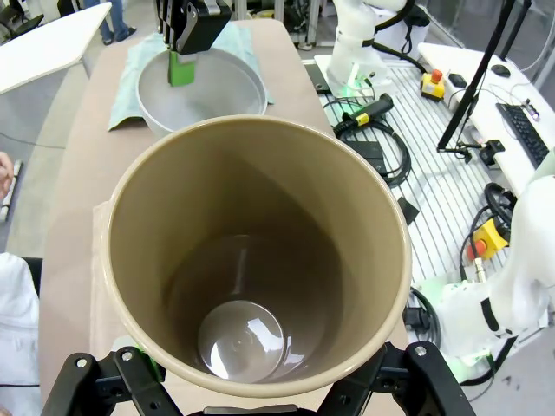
Question: Which is farther out, the spot at (42,155) or the spot at (351,75)?
Answer: spot at (42,155)

Question: Which is farther out, the spot at (413,51) or the spot at (447,315)?
Answer: spot at (413,51)

Question: Which is farther out, the spot at (261,38) or the spot at (63,176)?
Answer: spot at (261,38)

Question: For this image, is the spot at (445,20) less than 1.2 meters away from the camera?
Answer: No

